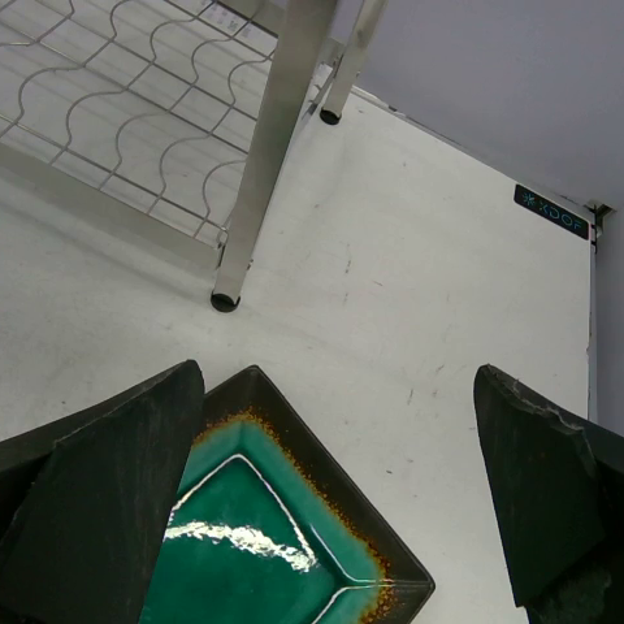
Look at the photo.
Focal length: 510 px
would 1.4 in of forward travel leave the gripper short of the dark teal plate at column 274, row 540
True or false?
False.

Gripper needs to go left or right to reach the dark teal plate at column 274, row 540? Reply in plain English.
I'd say left.

